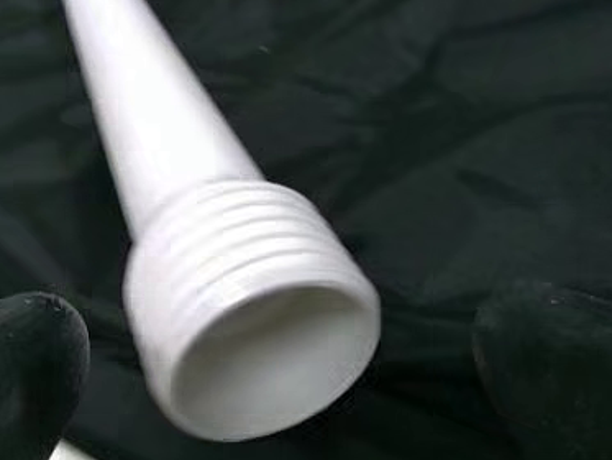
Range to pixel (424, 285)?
About 5.1 inches
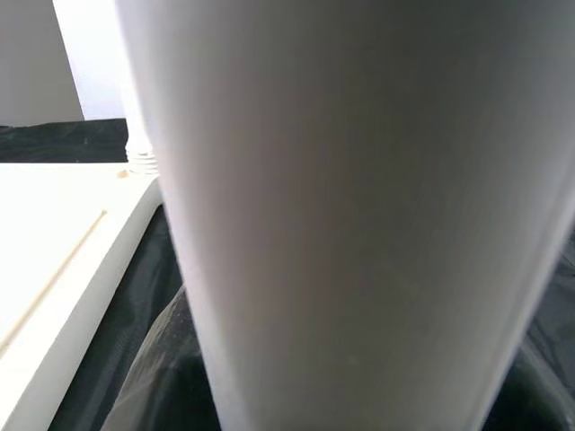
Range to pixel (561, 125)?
About 1.8 inches
